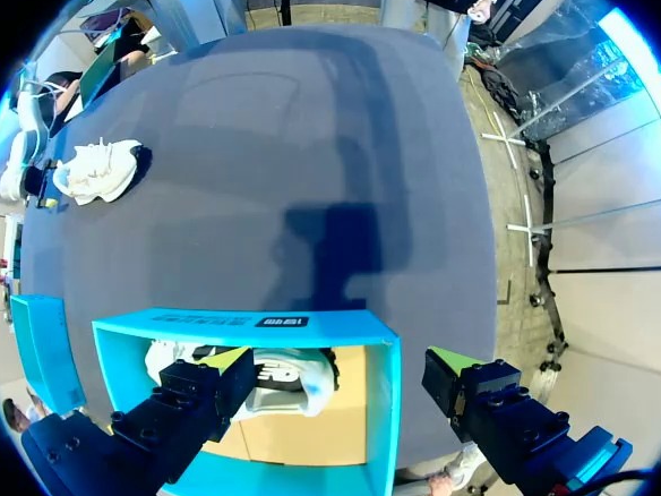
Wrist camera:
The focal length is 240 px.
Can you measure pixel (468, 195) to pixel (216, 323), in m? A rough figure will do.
0.42 m.
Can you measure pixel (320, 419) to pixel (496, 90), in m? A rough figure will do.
2.12 m.
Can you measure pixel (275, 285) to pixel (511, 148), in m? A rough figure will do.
1.75 m.
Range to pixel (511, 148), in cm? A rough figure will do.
120 cm.
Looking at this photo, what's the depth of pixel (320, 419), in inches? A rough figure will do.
12 in.
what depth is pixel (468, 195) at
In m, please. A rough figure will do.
0.35 m.
